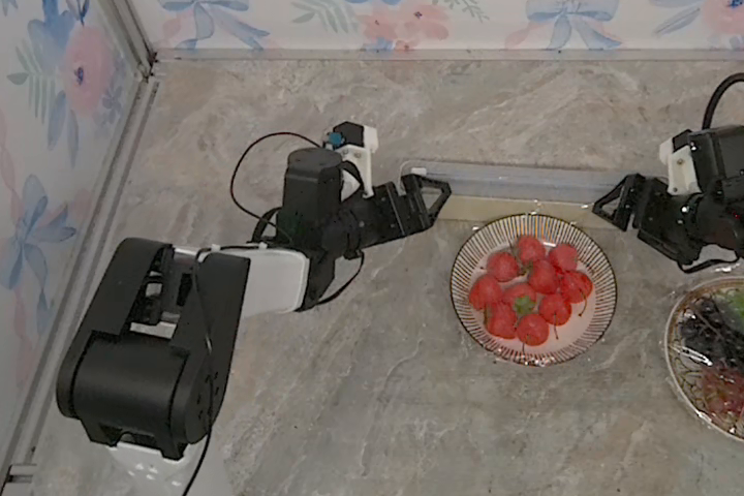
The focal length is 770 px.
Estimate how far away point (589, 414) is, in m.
0.878
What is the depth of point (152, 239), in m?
1.031
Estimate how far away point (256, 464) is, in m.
0.842
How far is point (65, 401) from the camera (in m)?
0.500
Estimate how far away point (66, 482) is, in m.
0.833
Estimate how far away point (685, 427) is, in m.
0.870
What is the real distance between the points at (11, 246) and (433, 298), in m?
0.512
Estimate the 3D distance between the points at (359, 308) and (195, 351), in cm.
46.7
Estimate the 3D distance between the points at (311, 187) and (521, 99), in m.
0.486
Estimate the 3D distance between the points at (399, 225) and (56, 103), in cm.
52.5
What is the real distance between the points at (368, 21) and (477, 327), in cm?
53.6
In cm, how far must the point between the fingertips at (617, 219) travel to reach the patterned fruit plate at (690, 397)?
23.1
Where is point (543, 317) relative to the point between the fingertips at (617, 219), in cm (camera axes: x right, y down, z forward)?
-10.2, 10.9, -6.9
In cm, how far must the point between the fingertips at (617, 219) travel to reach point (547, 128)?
21.2
